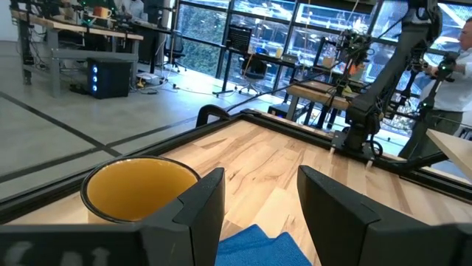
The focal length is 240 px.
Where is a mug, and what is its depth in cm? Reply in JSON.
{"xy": [131, 185], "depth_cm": 27.3}
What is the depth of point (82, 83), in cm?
324.2
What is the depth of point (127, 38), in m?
3.370
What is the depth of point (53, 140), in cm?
199.5
